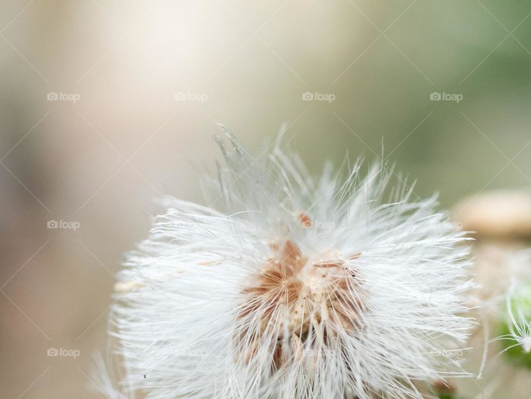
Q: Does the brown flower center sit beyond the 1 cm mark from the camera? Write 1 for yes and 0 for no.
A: 1
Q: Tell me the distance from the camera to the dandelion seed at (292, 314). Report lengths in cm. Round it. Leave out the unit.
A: 3
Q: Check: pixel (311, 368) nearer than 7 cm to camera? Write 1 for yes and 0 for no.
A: 1
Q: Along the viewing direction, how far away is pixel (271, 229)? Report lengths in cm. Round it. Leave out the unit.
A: 3
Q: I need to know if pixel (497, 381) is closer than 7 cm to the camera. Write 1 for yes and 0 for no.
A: 1
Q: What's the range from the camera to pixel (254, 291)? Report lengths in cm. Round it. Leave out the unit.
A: 3
